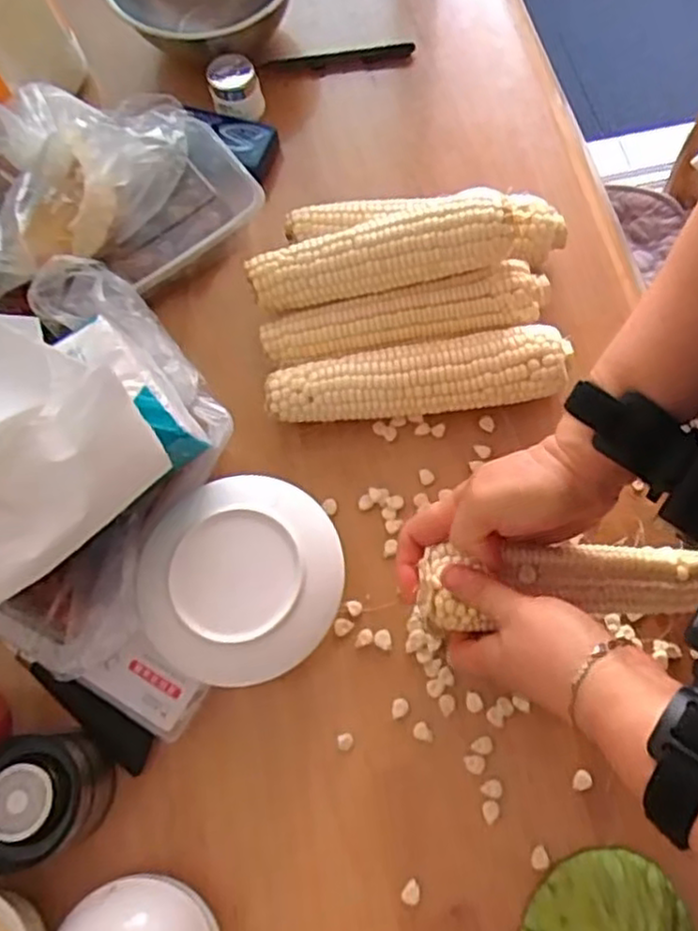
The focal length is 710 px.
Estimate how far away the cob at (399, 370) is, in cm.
51.0
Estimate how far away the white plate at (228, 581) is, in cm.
42.5
